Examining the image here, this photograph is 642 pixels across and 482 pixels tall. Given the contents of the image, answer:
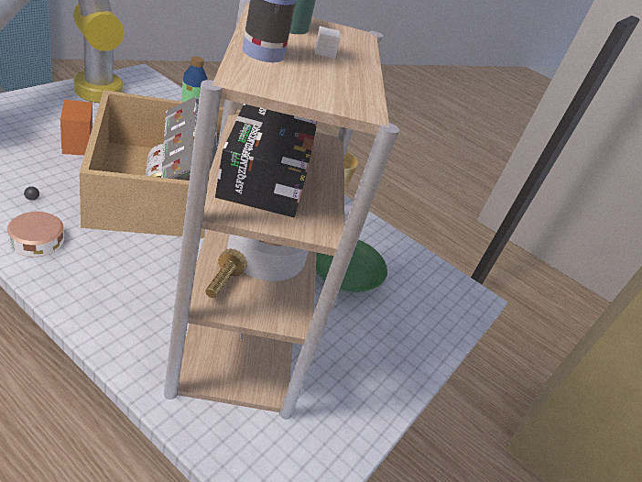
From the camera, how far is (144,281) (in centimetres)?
94.5

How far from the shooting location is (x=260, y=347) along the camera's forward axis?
0.887m

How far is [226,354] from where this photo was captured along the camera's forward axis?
861 mm

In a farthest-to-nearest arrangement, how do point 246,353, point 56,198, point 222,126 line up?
1. point 56,198
2. point 246,353
3. point 222,126

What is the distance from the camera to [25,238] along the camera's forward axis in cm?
90.5

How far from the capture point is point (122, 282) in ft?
3.056

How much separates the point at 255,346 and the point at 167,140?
1.458 feet

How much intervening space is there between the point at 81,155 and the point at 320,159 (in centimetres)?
64.7

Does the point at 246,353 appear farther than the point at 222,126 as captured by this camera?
Yes

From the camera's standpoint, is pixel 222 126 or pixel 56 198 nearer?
pixel 222 126

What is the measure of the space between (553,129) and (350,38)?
6.565ft

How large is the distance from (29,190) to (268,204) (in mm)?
601

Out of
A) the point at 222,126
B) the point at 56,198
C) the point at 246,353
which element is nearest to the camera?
the point at 222,126

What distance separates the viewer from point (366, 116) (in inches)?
20.92

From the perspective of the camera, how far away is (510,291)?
2.455 metres

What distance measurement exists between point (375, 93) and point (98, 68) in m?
0.954

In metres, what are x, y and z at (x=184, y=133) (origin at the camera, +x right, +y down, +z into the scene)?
(-0.257, -0.203, 1.057)

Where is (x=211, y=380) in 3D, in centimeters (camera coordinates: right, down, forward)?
(-16.0, 20.3, 81.9)

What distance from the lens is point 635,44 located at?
6.980 feet

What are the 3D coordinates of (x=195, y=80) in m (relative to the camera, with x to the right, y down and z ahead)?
(-0.296, -0.378, 1.320)

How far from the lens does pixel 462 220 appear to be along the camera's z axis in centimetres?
279.8

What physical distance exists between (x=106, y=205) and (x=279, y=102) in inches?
22.89
